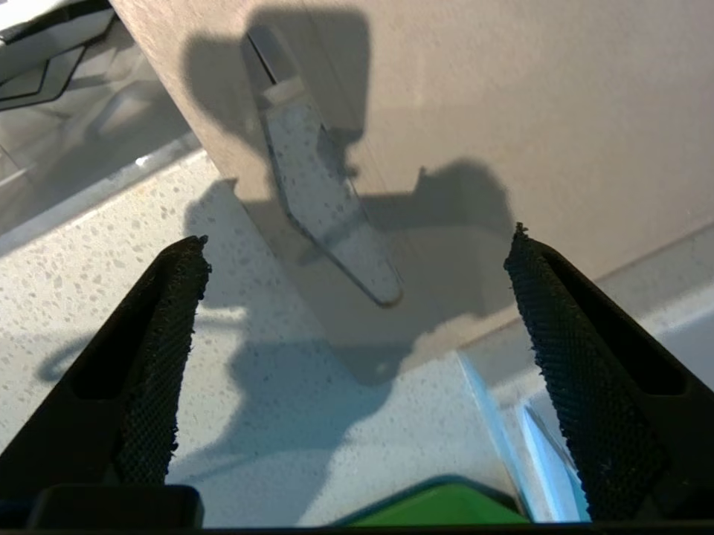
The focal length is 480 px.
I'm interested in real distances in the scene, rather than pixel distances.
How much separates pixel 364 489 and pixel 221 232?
215mm

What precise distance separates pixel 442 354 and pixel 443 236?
0.252 feet

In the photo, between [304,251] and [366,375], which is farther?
[366,375]

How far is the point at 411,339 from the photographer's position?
0.271 meters

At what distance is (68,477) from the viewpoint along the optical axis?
60mm

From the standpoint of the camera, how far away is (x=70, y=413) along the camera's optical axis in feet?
0.226

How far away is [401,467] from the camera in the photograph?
0.329m

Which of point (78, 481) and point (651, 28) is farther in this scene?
point (651, 28)

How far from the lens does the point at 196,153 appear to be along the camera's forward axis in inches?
7.76

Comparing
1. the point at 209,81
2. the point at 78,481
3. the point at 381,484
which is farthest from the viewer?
the point at 381,484

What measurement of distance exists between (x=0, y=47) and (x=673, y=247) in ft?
2.552

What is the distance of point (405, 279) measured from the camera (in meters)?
0.250

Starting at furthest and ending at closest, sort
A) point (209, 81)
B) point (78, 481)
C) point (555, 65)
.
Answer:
point (555, 65), point (209, 81), point (78, 481)

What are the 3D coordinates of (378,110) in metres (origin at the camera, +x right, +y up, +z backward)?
(0.008, 0.065, -0.202)

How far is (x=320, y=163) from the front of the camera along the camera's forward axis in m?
0.211

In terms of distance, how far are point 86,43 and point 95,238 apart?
612mm

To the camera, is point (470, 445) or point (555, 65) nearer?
point (555, 65)

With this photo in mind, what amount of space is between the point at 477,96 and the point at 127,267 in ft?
0.569

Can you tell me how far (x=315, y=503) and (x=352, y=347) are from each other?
135 mm

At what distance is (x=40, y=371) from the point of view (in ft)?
0.747

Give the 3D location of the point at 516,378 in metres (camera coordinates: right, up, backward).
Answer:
(0.081, -0.057, -0.255)

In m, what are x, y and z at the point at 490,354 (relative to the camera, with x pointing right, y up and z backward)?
(0.072, -0.048, -0.272)

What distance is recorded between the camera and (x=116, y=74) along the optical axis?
830 millimetres
